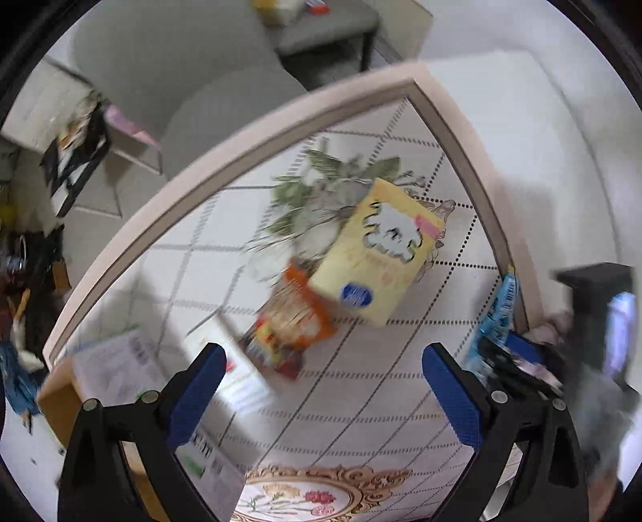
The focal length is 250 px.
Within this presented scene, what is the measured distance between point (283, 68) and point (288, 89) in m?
0.075

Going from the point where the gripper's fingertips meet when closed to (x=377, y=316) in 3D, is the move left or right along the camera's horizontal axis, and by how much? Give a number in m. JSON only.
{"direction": "right", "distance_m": 0.037}

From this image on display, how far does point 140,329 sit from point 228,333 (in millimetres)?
121

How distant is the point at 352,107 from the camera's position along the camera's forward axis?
0.617ft

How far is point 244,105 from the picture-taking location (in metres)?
0.463

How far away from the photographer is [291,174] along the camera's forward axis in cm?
19.8

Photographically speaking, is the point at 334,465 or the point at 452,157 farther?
the point at 334,465

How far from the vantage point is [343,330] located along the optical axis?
0.689 ft

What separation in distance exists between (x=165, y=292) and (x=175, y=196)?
97 mm

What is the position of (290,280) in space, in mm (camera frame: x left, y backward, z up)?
(25, -191, -5)

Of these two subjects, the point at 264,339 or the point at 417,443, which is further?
the point at 417,443

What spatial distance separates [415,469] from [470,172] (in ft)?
1.159

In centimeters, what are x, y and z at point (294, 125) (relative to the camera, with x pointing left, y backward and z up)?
(2.5, -19.2, 13.3)

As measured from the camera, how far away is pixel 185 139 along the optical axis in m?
0.478

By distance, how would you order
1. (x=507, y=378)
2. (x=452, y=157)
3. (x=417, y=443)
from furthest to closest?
(x=417, y=443) > (x=452, y=157) > (x=507, y=378)

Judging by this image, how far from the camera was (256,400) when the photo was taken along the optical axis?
221 mm

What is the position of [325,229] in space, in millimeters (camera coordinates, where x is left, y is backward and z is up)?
(-2, -202, 37)

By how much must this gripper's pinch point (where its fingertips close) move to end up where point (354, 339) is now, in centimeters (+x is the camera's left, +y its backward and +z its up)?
(-2.8, -8.0, -2.3)

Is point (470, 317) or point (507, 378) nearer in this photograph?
point (507, 378)

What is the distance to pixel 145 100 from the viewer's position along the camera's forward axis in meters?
0.357

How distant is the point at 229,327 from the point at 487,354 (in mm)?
239

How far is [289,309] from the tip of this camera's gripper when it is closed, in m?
0.047

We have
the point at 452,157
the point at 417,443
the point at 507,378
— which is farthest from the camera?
the point at 417,443

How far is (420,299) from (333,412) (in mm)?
139

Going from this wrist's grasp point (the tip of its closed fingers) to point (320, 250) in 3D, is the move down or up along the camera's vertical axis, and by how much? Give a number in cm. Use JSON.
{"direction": "up", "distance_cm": 5.4}

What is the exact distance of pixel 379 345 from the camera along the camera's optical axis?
210mm

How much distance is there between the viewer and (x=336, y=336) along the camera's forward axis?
0.692 ft
